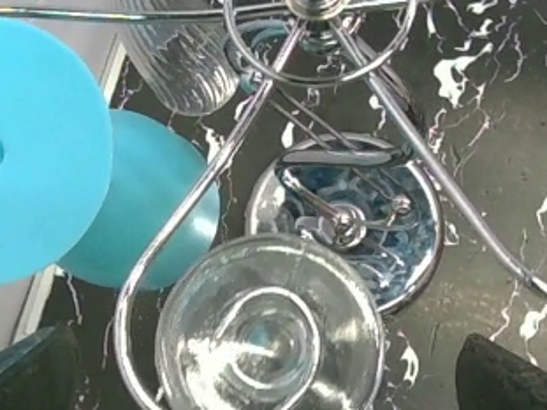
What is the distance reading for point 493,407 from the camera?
120mm

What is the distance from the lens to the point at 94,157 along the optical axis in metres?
0.195

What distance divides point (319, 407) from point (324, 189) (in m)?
0.331

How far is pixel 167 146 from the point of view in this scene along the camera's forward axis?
0.293m

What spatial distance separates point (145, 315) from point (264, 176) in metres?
0.137

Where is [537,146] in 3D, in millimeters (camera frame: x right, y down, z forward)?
(194, -42, 509)

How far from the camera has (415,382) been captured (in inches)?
18.83

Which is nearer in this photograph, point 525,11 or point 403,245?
point 403,245

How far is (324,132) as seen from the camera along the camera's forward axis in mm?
531

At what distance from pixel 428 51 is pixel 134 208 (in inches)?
13.47

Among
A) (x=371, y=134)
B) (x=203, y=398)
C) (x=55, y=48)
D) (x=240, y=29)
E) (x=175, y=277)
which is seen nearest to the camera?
(x=203, y=398)

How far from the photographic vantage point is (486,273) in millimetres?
492

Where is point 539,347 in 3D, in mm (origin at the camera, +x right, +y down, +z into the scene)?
(186, 100, 474)

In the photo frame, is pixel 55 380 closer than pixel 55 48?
Yes

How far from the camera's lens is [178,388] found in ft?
0.555

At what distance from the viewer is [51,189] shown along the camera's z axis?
19.5 cm

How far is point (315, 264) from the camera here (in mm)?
176

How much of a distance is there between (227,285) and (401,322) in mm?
336

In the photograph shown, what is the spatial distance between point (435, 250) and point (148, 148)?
26.9cm

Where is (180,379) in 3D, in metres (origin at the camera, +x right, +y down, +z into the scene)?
(-0.023, 0.044, 0.170)

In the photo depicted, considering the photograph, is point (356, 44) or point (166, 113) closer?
point (356, 44)

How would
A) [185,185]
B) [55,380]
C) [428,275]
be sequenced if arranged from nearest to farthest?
[55,380]
[185,185]
[428,275]

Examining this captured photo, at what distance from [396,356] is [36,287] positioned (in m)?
0.278
